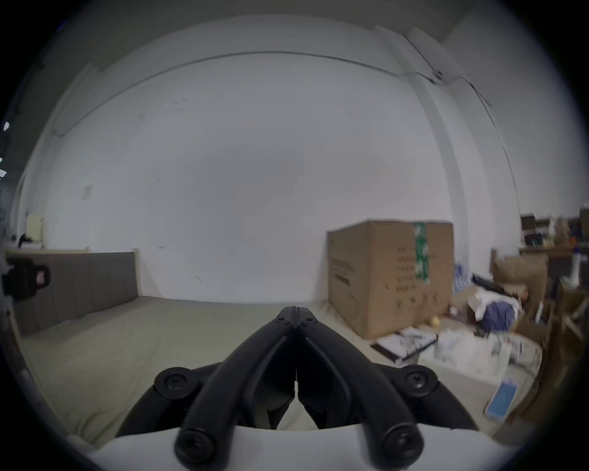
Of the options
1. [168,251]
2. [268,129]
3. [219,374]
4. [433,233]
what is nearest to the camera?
[219,374]

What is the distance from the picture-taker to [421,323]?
0.604m

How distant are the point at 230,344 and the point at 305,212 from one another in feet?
3.052

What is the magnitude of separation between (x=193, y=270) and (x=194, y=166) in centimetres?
78.4

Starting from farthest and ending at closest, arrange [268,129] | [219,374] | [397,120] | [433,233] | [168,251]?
[397,120] → [268,129] → [168,251] → [433,233] → [219,374]

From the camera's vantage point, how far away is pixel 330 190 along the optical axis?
1.238m

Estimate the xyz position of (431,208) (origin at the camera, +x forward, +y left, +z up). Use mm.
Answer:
(1337, -1331, 269)

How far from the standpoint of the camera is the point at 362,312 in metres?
0.630

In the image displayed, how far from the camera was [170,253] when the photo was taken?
3.545 ft

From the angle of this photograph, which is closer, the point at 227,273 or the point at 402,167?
the point at 227,273

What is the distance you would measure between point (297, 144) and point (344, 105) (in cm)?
68.9

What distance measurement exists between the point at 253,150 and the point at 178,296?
4.067ft

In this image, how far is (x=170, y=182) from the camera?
110.9 centimetres

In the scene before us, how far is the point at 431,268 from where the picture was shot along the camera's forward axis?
620mm

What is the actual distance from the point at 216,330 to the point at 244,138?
1.306 m

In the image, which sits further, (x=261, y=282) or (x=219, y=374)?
(x=261, y=282)

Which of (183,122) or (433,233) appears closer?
(433,233)

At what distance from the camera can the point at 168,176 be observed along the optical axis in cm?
110.9

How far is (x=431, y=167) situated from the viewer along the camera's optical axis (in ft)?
4.481

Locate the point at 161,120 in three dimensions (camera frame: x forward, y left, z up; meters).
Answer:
(1.117, 1.290, 1.126)

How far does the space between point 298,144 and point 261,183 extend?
435 millimetres

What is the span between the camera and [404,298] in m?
0.602

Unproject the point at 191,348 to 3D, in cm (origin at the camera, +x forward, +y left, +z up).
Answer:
(48.0, 37.8, -41.5)
